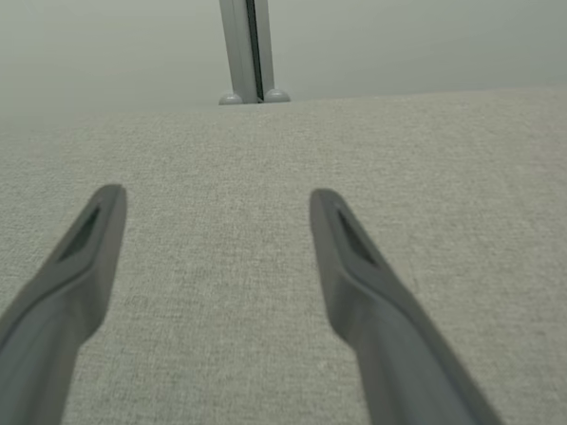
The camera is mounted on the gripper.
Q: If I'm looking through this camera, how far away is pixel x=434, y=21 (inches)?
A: approx. 24.0 inches
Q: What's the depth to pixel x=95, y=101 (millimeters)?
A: approx. 703 millimeters
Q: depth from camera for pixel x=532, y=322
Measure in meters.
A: approx. 0.206 meters
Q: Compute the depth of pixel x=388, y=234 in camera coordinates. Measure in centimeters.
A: approx. 24.7 centimeters
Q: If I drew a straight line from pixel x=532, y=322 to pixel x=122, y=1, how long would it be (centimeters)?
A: approx. 61.5 centimeters
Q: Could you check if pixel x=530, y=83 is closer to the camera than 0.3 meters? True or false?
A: false
